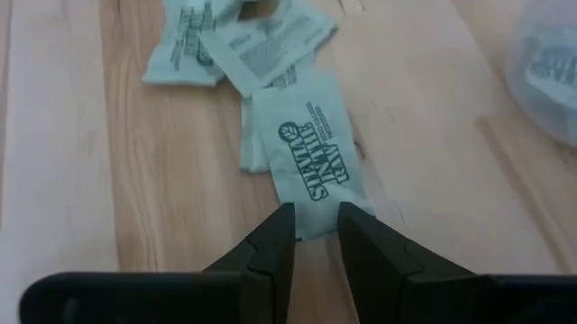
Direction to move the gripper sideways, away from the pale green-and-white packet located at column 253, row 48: right.
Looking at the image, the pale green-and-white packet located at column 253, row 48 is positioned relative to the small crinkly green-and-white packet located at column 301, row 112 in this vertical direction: up.
